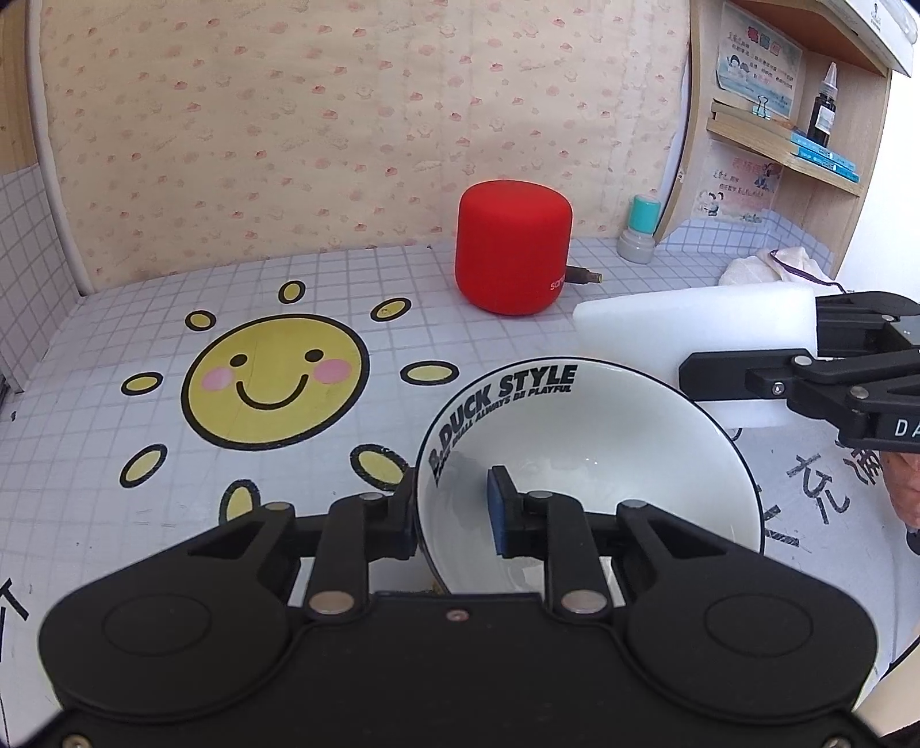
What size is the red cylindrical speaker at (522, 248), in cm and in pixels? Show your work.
Physical span ≈ 7.5 cm
Endpoints: (456, 242), (567, 253)
Apparent span = sqrt((567 - 456)^2 + (253 - 242)^2) = 112 px
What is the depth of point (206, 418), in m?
0.209
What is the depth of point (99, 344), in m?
0.247
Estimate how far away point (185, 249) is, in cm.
31.7
